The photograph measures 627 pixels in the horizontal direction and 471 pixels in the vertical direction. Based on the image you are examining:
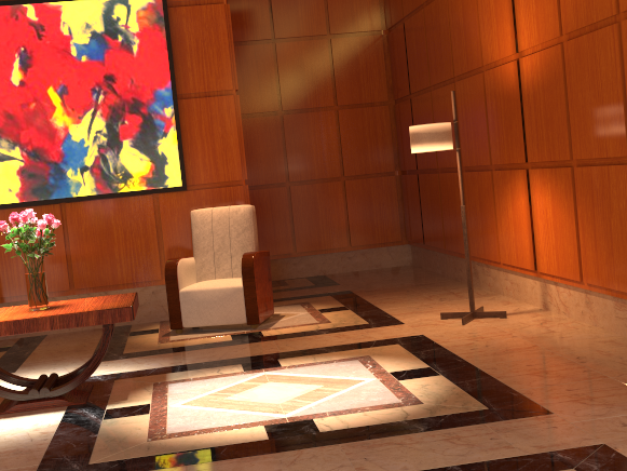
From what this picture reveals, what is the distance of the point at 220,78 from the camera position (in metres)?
8.41

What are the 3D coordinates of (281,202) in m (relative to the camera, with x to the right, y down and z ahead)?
(-0.36, -0.37, 10.74)

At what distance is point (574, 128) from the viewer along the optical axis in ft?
20.0

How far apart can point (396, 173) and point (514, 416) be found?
6.80 meters

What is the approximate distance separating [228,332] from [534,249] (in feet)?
7.99

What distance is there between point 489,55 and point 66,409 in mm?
4258

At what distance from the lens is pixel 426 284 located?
9158 mm

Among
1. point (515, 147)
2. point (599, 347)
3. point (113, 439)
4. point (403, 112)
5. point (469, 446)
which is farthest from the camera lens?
point (403, 112)

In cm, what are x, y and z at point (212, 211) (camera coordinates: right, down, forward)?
(-85, -20, 798)

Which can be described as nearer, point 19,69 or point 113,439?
point 113,439

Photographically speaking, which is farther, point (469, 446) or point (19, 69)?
point (19, 69)

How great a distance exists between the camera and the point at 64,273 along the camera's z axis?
8.30 meters

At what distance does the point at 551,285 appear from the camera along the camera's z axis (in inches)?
272

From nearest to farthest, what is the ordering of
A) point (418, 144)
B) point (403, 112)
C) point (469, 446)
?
point (469, 446) < point (418, 144) < point (403, 112)

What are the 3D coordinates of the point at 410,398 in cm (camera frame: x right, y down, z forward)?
(49, 82, 483)

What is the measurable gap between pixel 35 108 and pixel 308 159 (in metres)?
3.50

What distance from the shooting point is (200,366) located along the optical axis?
20.4ft

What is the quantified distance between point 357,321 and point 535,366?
2.32 meters

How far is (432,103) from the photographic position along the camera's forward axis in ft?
30.6

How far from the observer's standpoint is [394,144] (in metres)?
10.9

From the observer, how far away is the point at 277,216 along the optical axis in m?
10.7

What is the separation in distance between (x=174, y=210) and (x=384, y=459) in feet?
16.1

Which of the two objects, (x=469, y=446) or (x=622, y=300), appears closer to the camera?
(x=469, y=446)
